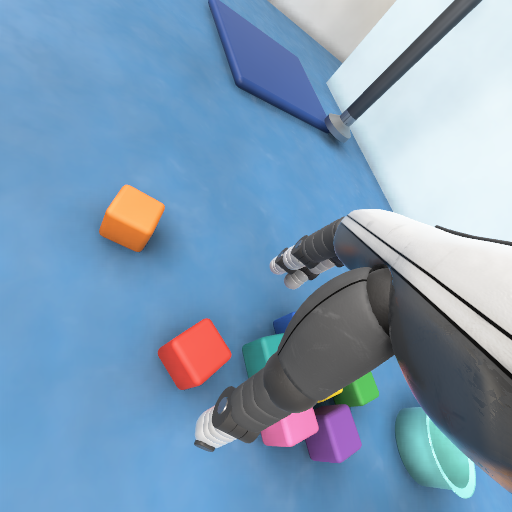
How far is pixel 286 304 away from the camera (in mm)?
346

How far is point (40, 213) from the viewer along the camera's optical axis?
22.6cm

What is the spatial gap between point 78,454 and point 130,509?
1.95 inches

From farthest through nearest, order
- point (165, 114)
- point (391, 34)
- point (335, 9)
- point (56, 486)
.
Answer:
point (335, 9)
point (391, 34)
point (165, 114)
point (56, 486)

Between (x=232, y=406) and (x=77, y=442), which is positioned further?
(x=77, y=442)

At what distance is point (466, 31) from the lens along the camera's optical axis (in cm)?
63.2

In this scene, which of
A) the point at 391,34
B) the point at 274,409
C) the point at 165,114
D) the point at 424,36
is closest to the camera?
the point at 274,409

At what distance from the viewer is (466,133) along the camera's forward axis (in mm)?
624

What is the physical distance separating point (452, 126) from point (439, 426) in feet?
2.631

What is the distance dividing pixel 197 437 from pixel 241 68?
0.608m

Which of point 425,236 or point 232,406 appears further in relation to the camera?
point 232,406

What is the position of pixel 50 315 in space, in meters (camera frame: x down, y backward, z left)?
(0.043, -0.199, 0.150)

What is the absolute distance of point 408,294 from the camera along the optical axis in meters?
0.067

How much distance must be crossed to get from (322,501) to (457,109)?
0.802 metres

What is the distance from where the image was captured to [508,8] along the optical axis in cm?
57.6

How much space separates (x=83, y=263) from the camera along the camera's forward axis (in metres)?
0.228

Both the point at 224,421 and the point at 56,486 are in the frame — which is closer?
the point at 224,421

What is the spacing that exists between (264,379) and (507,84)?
81.3cm

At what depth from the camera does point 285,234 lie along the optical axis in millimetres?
411

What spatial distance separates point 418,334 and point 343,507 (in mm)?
310

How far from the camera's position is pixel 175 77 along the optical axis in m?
0.428

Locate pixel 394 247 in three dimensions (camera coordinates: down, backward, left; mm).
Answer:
(-3, -84, -43)

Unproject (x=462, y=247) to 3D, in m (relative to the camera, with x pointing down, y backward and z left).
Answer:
(-0.002, -0.066, -0.050)
